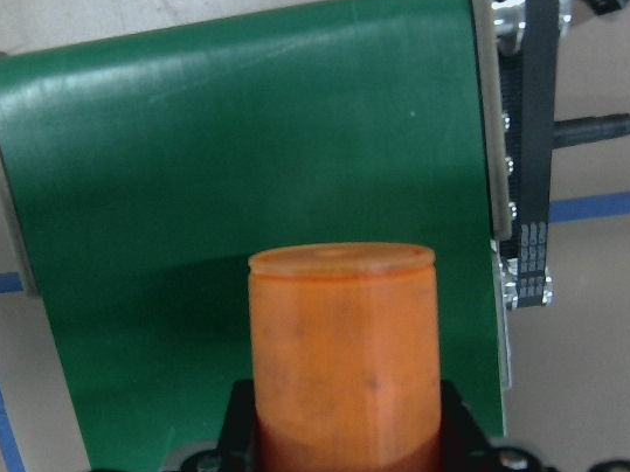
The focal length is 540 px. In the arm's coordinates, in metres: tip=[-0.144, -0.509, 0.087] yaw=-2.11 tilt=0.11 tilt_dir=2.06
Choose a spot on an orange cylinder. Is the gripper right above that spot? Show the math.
Orange cylinder: pixel (345, 312)
Where the gripper would land: (341, 369)
Offset right in the picture: about 0.000 m
Offset up in the picture: about 0.044 m
Picture right, in the arm's axes = (cos(yaw), sin(yaw)) = (cos(-2.11), sin(-2.11)) = (-0.513, -0.858)
Picture up, in the arm's axes = (-sin(yaw), cos(yaw)) = (0.858, -0.513)
Move = offset right * picture right + offset up * picture up = 0.000 * (-0.513, -0.858) + 0.044 * (0.858, -0.513) = (0.038, -0.023) m
Goal = tip + move = (-0.144, -0.509) + (0.038, -0.023) = (-0.106, -0.532) m
Distance to move = sqrt(0.038^2 + (-0.023)^2) = 0.044 m
Lined up (within 0.02 m)? 0.044 >= 0.02, so no
